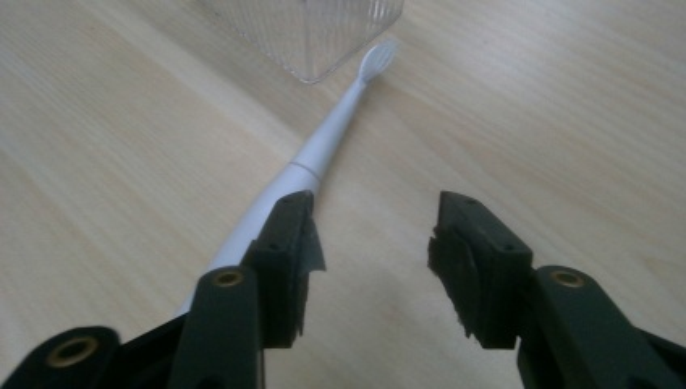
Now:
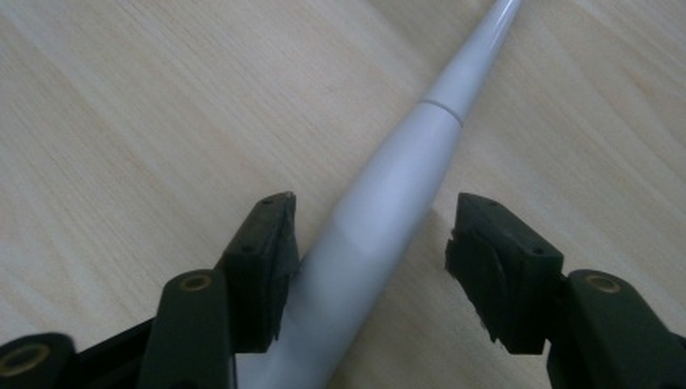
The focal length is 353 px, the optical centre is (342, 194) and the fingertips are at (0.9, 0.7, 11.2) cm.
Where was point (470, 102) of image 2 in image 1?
[323, 162]
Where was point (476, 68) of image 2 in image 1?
[328, 137]
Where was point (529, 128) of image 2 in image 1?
[383, 179]
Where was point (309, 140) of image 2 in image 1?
[213, 201]
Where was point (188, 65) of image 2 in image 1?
[121, 156]
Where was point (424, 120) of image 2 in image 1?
[288, 177]
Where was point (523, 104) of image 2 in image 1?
[376, 162]
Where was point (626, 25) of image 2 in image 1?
[445, 104]
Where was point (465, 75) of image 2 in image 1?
[319, 142]
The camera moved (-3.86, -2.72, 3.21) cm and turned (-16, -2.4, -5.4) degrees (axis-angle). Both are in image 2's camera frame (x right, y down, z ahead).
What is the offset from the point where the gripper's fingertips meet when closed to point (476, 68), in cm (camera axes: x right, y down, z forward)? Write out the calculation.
Same point in image 1: (328, 137)
Lens distortion: small
Without the rotation = (328, 137) rotated by (16, 2.4, 5.4) degrees = (353, 28)
Parallax in x = 353 - 476 = -123 px
Pixels from centre = 353 - 342 = 11 px
Depth = (focal length × move right - pixels from centre × move ahead) / parallax = (353 × (-3.86) - 11 × 3.21) / (-123) = (-1362.58 - 35.31) / (-123) = -1397.89 / (-123) = 11.4 cm
Right of the camera = (x - centre x) × depth / focal length = (476 - 342) × 11.4 / 353 = 4.3 cm
Down from the camera = (y - centre y) × depth / focal length = (68 - 194) × 11.4 / 353 = -4.1 cm
Offset = (right, down, depth) - fingertips = (4.3, -4.1, 11.4) - (0.9, 0.7, 11.2) = (3.4, -4.8, 0.2) cm
Would closing now pinch that exact spot? no
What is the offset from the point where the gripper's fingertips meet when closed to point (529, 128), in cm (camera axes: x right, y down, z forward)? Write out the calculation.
Same point in image 1: (383, 179)
Lens distortion: small
Without the rotation = (383, 179) rotated by (16, 2.4, 5.4) degrees = (407, 81)
Parallax in x = 407 - 529 = -122 px
Pixels from centre = 407 - 342 = 65 px
Depth = (focal length × move right - pixels from centre × move ahead) / parallax = (353 × (-3.86) - 65 × 3.21) / (-122) = (-1362.58 - 208.65) / (-122) = -1571.23 / (-122) = 12.9 cm
Right of the camera = (x - centre x) × depth / focal length = (529 - 342) × 12.9 / 353 = 6.8 cm
Down from the camera = (y - centre y) × depth / focal length = (128 - 194) × 12.9 / 353 = -2.4 cm
Offset = (right, down, depth) - fingertips = (6.8, -2.4, 12.9) - (0.9, 0.7, 11.2) = (5.9, -3.1, 1.7) cm
Would closing now pinch that exact spot? no
